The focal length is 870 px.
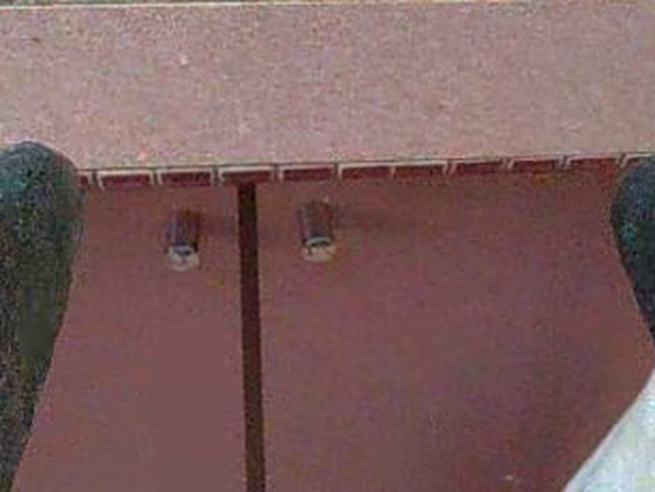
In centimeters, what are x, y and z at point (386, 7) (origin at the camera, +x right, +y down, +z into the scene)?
(1.7, -6.8, 24.0)

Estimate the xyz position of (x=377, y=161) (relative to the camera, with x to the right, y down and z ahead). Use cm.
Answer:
(1.6, -2.9, 28.5)

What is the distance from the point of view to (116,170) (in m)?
0.28

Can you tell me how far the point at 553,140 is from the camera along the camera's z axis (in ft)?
0.94

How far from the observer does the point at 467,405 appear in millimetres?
482

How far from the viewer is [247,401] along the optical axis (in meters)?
0.47

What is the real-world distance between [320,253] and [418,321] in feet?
0.26

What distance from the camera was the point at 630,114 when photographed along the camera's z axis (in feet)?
0.92

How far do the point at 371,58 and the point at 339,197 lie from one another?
4.32 inches

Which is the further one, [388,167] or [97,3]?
[388,167]

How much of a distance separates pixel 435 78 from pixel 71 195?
180 mm

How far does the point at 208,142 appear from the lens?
0.27 meters

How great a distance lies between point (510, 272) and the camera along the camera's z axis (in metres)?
0.40

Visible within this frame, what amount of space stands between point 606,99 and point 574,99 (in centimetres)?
1.1

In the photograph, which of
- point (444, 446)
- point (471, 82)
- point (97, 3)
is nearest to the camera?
point (97, 3)

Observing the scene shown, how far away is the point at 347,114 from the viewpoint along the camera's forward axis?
0.880 ft

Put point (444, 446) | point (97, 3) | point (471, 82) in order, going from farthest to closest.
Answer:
point (444, 446) > point (471, 82) > point (97, 3)

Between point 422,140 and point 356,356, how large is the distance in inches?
7.45

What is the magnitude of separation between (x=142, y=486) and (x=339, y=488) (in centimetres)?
11.9

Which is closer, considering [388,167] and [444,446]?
[388,167]

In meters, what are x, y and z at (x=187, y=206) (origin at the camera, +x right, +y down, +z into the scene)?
(-0.059, -0.017, 0.357)

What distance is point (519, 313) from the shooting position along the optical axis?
422 millimetres

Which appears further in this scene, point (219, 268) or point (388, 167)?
point (219, 268)
